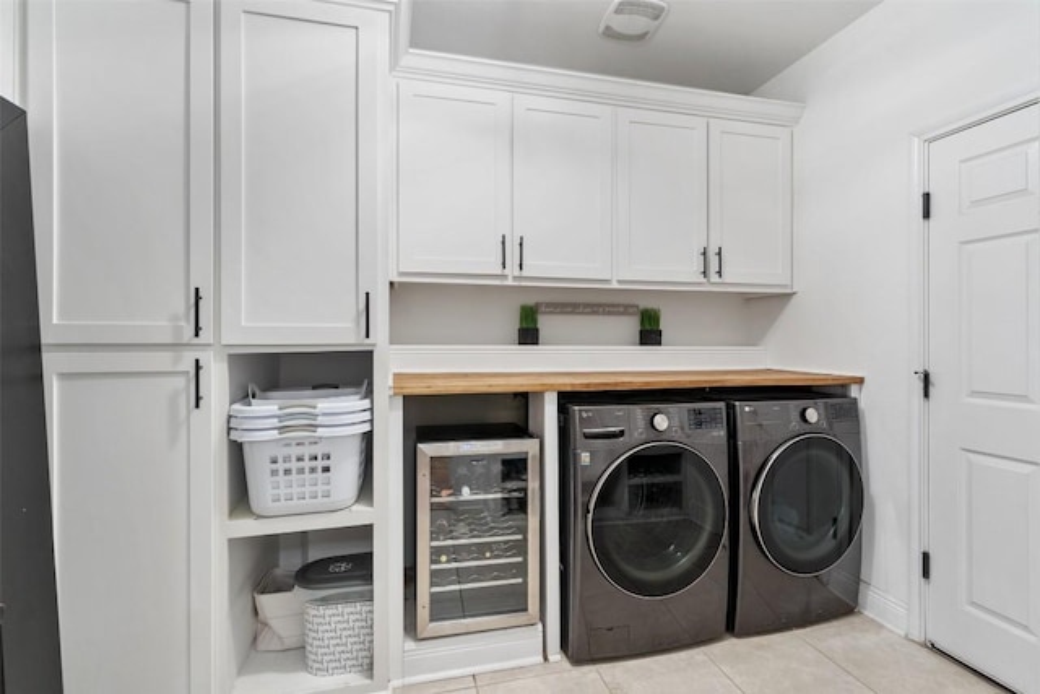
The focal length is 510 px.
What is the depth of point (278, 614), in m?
1.877
